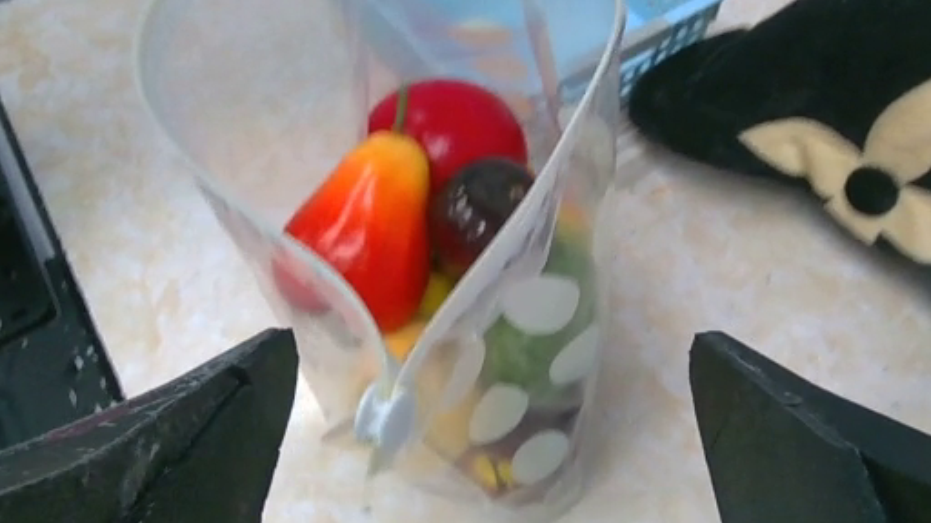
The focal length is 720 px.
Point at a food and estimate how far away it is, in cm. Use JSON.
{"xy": [482, 195], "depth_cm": 27.3}
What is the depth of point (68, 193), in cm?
49.6
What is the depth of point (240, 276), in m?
0.456
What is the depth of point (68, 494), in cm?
7.2
